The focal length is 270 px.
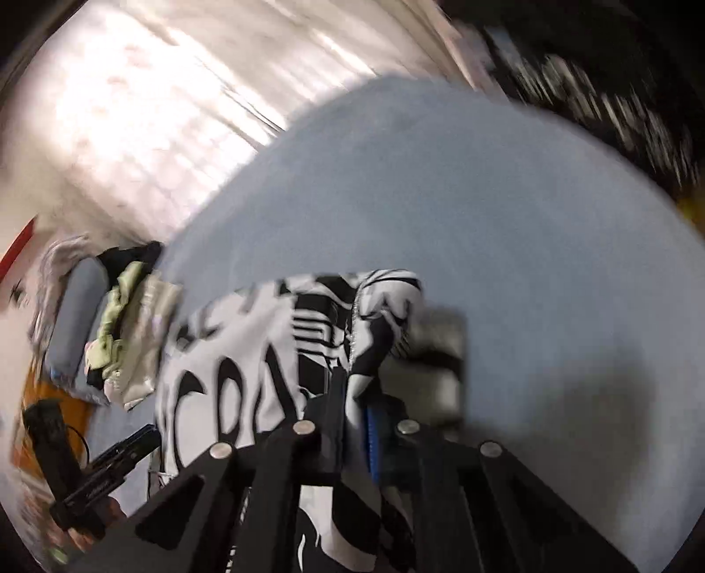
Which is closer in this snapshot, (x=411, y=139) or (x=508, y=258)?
(x=508, y=258)

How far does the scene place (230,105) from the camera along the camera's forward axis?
84.2 cm

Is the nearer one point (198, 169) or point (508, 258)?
point (508, 258)

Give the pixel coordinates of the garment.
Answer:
(246, 353)

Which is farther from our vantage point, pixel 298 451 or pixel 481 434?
pixel 481 434

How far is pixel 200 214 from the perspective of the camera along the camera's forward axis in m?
1.020

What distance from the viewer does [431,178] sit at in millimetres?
252

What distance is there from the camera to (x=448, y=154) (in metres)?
0.260

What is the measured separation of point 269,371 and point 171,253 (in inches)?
45.26

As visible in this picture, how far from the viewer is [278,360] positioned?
0.166 m

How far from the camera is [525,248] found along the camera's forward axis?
156mm

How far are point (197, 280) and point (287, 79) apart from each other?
90.5 cm

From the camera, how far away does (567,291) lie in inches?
4.96

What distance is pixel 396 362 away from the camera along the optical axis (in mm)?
156

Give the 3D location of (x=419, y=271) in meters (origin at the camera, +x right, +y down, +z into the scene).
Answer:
(0.050, -0.024, 0.200)

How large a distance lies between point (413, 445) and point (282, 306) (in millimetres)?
140

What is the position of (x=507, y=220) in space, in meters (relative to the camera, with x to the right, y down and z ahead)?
(0.118, -0.063, 0.176)

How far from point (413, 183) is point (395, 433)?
0.258 m
